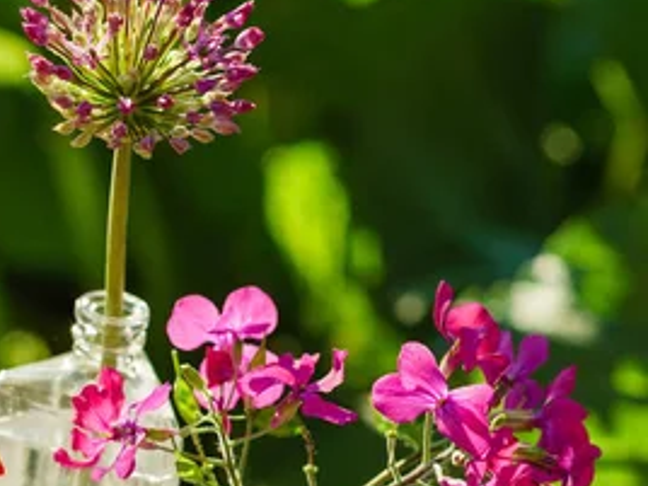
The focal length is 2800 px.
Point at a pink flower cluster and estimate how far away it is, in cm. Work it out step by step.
Pixel: (221, 380)
Edge pixels: (56, 453), (344, 351)
Size in pixels = √((344 - 56)² + (453 - 351)²) = 306 px
Actual size ≈ 7.9 cm
Distance = focal length · actual size / size in pixels = 2800 · 7.9 / 306 = 72.3 cm
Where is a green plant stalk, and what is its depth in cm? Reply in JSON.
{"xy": [110, 359], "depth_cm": 79.2}
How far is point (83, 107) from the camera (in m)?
0.696
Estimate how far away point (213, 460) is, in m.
0.728
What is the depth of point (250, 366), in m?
0.722
